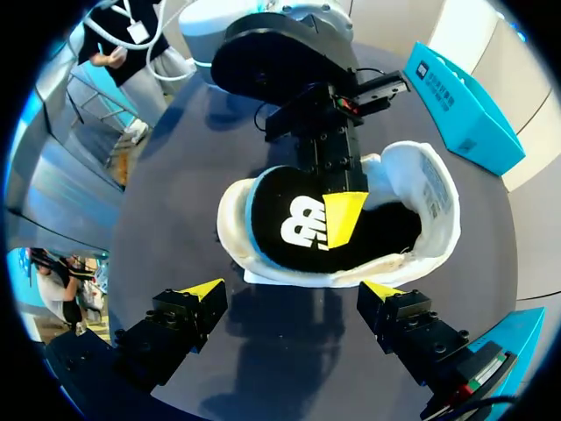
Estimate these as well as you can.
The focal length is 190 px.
Question: For this image, determine the depth of the shoe located at (413, 175).
Answer: roughly 0.097 meters

Question: So how far is the shoe located at (413, 175) from the spot at (347, 266)?
Answer: roughly 0.078 meters

Question: How far is the spot at (290, 176) from me, looking through this camera?
Answer: roughly 0.104 meters

